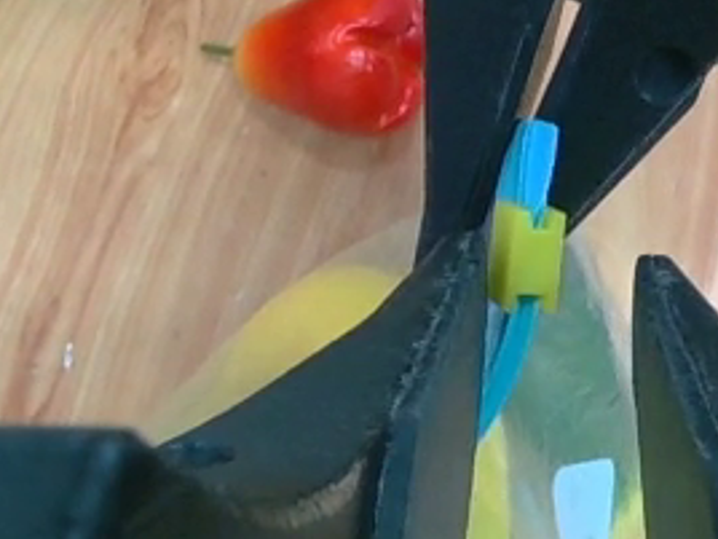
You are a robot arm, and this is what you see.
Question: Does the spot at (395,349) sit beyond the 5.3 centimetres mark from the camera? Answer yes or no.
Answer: yes

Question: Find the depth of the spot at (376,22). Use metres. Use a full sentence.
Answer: In this image, the depth of the spot at (376,22) is roughly 0.388 metres.

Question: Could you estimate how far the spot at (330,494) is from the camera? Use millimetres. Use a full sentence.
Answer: The depth of the spot at (330,494) is 65 millimetres.

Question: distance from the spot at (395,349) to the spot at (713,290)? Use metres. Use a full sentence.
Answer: In the real scene, the spot at (395,349) and the spot at (713,290) are separated by 0.323 metres, point to point.

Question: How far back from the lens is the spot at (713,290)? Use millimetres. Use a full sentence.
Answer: Relative to the camera, the spot at (713,290) sits at a depth of 398 millimetres.

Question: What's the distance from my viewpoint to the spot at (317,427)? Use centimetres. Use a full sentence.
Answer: Measured from the camera, the spot at (317,427) is 8.6 centimetres away.

